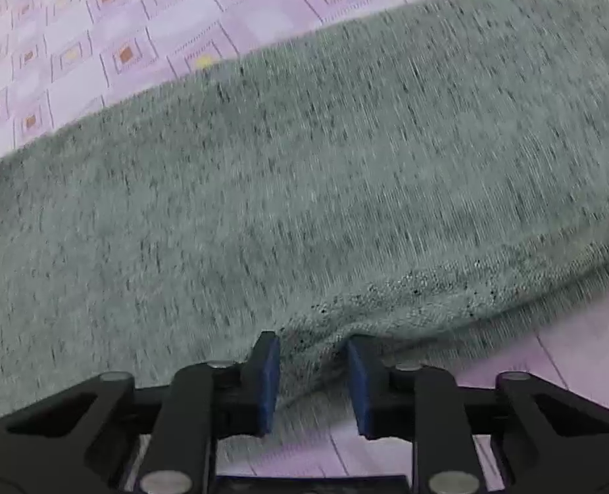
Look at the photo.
lens-to-surface at 576,369 distance: 13.7cm
3D distance between the pants located at 300,174 and the surface at 152,224: 6.3cm
Euclidean the surface at 576,369–the surface at 389,92: 12.4cm
measured depth of the pants located at 300,174: 18.1cm
estimated depth of the surface at 55,201: 20.9cm
lens-to-surface at 223,101 distance: 20.3cm
farther from viewpoint the surface at 463,190 vs the surface at 52,62: The surface at 52,62
the surface at 152,224 distance to camera: 18.9cm
